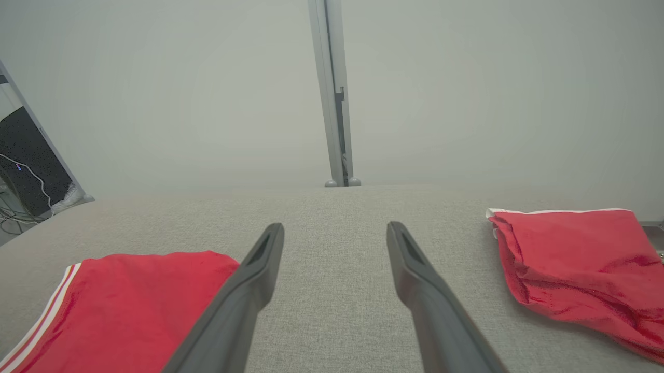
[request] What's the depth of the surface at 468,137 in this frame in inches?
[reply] 27.3
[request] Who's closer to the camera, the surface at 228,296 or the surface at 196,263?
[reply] surface at 228,296
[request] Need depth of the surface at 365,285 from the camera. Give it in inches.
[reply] 10.9
